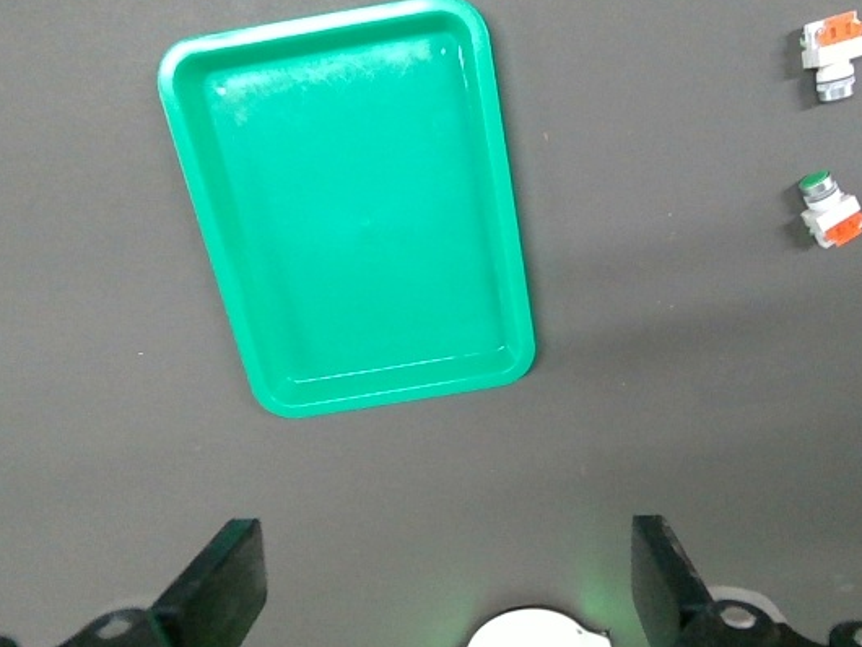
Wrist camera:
Can you tell me how I should move the hand, sideways, vertically and forward or back, to get to the tray at (339, 135)? I need it in centimetres. left 11.9, up 18.6 and forward 38.9
